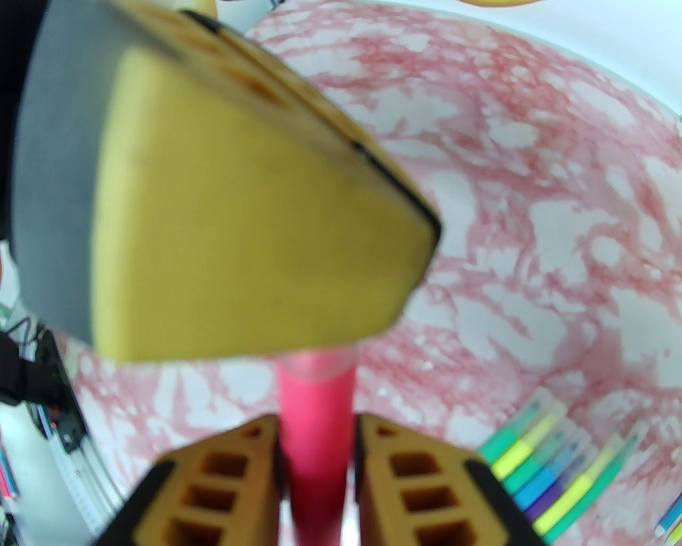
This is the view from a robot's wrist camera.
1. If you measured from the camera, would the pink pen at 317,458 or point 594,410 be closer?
pink pen at 317,458
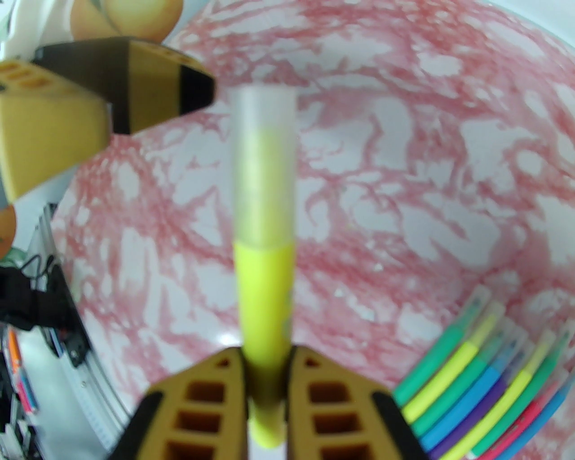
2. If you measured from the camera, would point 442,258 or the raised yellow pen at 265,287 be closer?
raised yellow pen at 265,287
